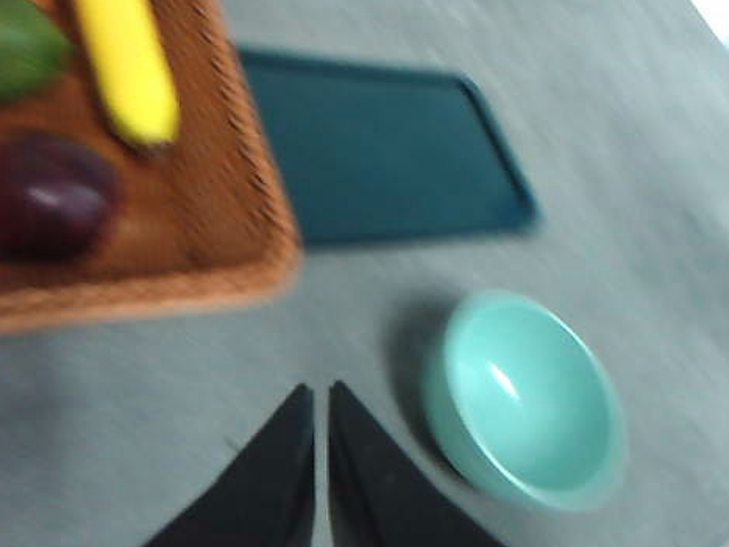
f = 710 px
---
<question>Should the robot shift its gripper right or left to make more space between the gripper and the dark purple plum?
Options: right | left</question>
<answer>right</answer>
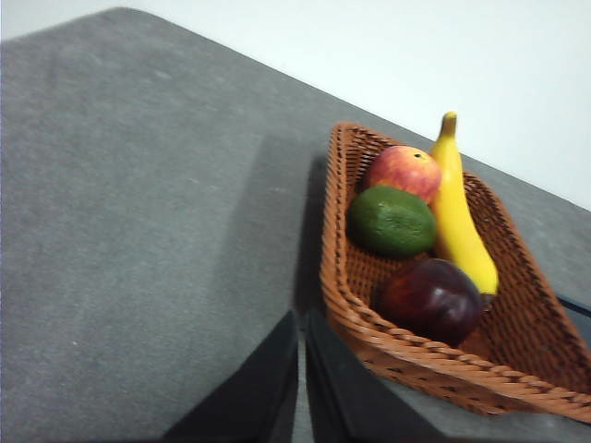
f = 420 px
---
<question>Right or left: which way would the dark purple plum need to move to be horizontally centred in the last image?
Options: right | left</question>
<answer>left</answer>
